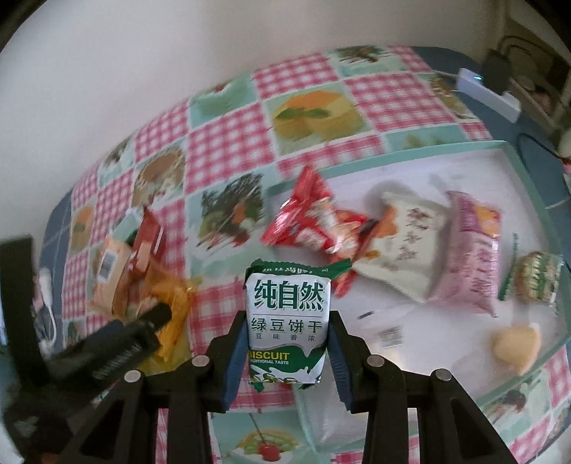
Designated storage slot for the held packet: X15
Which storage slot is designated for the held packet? The designated storage slot for the held packet is X15.
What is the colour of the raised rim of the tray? The raised rim of the tray is green.
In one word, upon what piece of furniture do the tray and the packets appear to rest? Table
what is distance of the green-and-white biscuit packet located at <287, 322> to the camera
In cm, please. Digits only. 10.2
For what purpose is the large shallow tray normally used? Holding or carrying items
